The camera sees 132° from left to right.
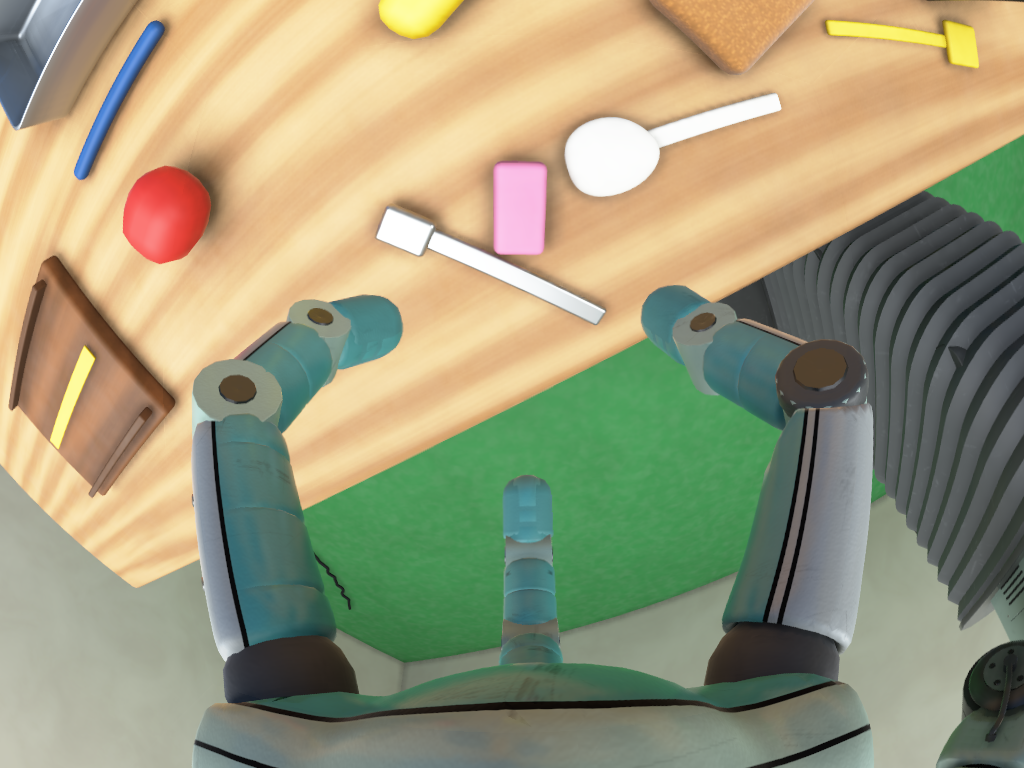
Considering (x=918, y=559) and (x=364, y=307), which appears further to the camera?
(x=918, y=559)

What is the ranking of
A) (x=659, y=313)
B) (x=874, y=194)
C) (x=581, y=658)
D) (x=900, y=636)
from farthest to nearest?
(x=581, y=658) > (x=900, y=636) > (x=874, y=194) > (x=659, y=313)

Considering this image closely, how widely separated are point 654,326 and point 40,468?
0.80 metres

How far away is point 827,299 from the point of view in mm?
534

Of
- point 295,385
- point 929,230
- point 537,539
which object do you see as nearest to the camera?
point 295,385

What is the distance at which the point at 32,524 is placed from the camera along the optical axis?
3.288ft

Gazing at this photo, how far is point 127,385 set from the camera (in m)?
0.27

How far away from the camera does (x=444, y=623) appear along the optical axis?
214.3 centimetres

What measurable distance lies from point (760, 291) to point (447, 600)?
1903 mm

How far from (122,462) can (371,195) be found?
384 millimetres

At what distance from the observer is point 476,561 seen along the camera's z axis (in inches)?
69.32

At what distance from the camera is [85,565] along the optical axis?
1.17 metres

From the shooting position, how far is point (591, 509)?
155.9 centimetres

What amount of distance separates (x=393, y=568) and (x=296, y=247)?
73.38 inches

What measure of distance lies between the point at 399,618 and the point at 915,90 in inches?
102.76

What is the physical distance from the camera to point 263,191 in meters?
0.21

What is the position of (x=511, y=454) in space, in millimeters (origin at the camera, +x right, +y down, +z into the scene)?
(-2, 224, 1397)

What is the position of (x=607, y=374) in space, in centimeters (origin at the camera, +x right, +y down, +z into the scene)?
(26.7, -2.7, 122.2)

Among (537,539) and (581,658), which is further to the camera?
(581,658)

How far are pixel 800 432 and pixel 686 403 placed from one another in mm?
1315

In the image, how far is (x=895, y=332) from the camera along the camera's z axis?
38.3 centimetres

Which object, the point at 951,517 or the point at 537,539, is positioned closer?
the point at 537,539

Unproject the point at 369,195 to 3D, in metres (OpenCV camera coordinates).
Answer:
(-0.078, -0.104, 0.220)
